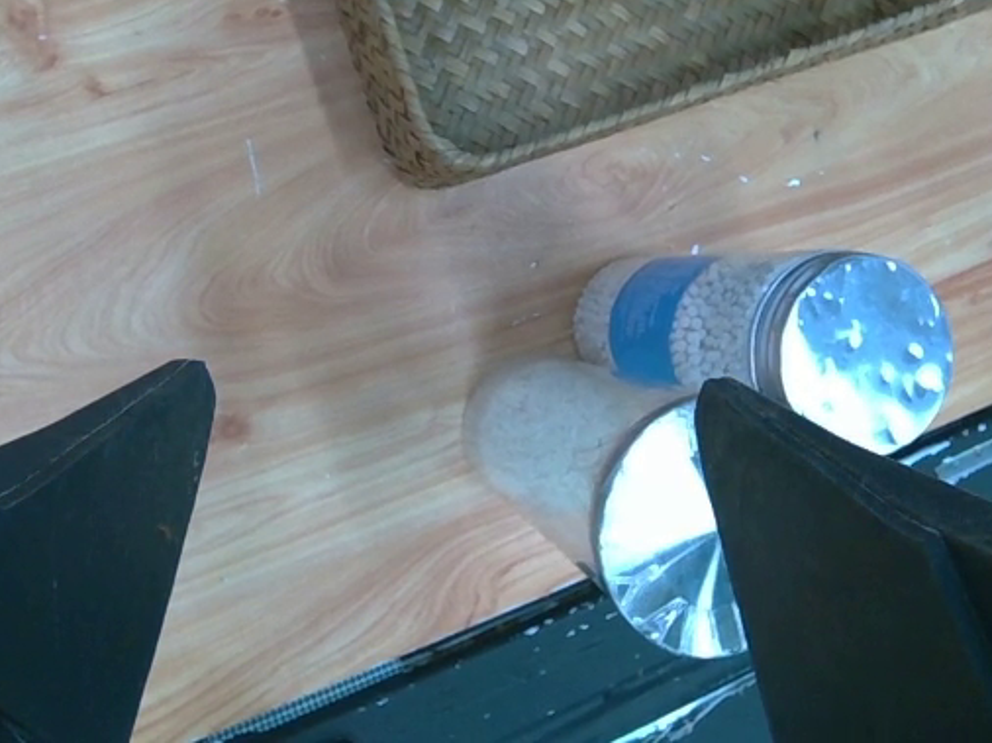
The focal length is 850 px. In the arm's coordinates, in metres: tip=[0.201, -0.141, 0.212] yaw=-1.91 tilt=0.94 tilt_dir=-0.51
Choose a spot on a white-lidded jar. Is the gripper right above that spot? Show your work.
White-lidded jar: at (816, 326)
Where the gripper would land: (344, 346)
Error right in the image ≈ 0.113 m
Error up in the image ≈ 0.011 m
Image right, in the arm's axes = (cos(yaw), sin(yaw)) = (cos(-1.91), sin(-1.91)) = (-0.333, -0.943)
Image up, in the arm's axes = (-sin(yaw), cos(yaw)) = (0.943, -0.333)
Move = error right × image right + error up × image up = 0.113 × (-0.333, -0.943) + 0.011 × (0.943, -0.333) = (-0.027, -0.110) m
Target = tip + move = (0.201, -0.141) + (-0.027, -0.110) = (0.174, -0.251) m
Distance to move = √((-0.027)² + (-0.110)²) = 0.113 m
Lined up (within 0.02 m)? 0.113 ≥ 0.02, so no
